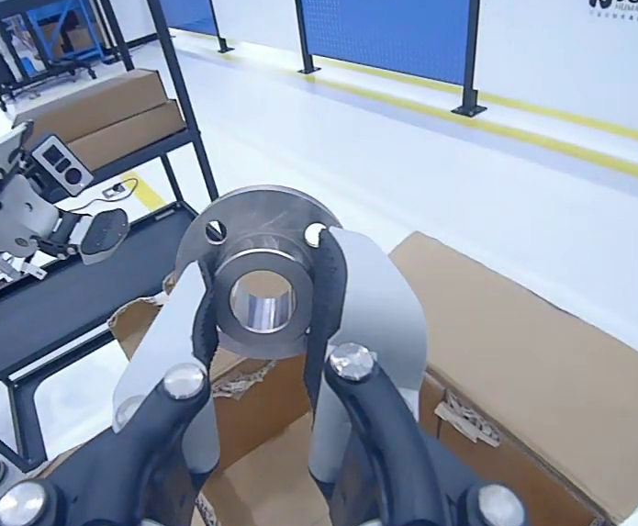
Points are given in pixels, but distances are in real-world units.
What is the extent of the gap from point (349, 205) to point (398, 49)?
125.0 centimetres

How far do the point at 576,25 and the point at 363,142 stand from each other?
104.7 cm

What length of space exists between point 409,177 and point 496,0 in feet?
3.07

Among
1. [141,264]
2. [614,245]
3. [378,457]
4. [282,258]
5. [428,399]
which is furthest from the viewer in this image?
[614,245]

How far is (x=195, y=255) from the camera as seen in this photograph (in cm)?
13.0

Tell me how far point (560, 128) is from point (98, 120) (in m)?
2.06

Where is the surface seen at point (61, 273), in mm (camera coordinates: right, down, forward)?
(-705, 42, 1165)

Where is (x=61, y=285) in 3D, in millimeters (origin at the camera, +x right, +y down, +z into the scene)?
(-675, 74, 1116)

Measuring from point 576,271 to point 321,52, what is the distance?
7.612ft

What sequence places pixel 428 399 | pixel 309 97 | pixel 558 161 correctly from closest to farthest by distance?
pixel 428 399 → pixel 558 161 → pixel 309 97

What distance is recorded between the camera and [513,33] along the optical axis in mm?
2085

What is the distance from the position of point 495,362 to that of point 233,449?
0.31 meters

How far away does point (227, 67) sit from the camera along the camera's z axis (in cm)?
361.7

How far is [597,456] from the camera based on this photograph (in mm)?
342

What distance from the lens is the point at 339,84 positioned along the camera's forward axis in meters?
2.96

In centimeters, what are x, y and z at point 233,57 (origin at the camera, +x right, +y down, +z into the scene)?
(-75.5, -174.4, 375.8)

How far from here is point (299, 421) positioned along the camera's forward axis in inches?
22.54

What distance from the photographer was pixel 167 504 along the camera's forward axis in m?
0.08

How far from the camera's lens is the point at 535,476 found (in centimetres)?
35.4

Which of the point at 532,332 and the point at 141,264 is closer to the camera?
the point at 532,332

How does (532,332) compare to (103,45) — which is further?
(103,45)

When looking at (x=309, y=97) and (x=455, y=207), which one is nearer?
(x=455, y=207)

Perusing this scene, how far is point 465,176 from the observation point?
198.8 cm
